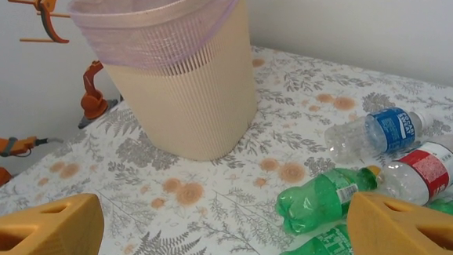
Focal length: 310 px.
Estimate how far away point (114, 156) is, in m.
0.634
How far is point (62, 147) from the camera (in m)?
0.699
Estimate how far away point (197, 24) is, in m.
0.405
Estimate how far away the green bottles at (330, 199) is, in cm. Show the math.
True size ~ 6.1 cm
Opposite edges: (319, 174), (339, 219)
Size in the image = sqrt((339 - 319)**2 + (219 - 174)**2) = 49 px
Depth = focal length * true size / size in the image = 310 * 6.1 / 49 = 38.6 cm
